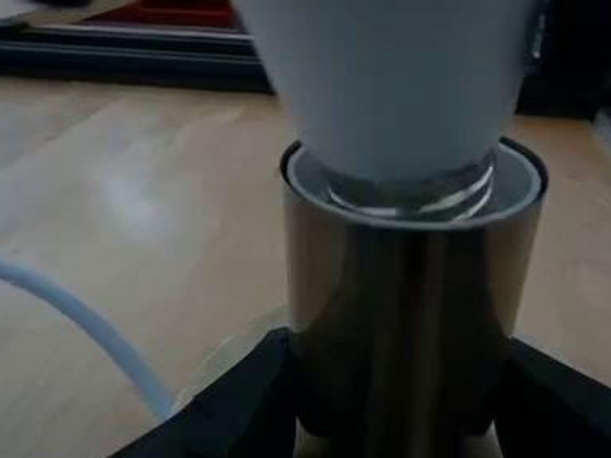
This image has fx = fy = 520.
Could you tell me how far to the left or right the white lightbulb at [393, 55] is from the fingers?
Answer: Looks like 0.005 meters left.
Where is the white lightbulb at [393, 55] vertically relative to where my hand is pointing, in the wrist camera image?
Answer: Should be 0.058 meters up.
Distance, please: fingertips to the metal socket cylinder at [409, 312].
Answer: The metal socket cylinder at [409, 312] is 0.040 meters away.
Looking at this photo, what's the depth of the white lightbulb at [393, 55]?
Answer: Close to 0.053 meters.
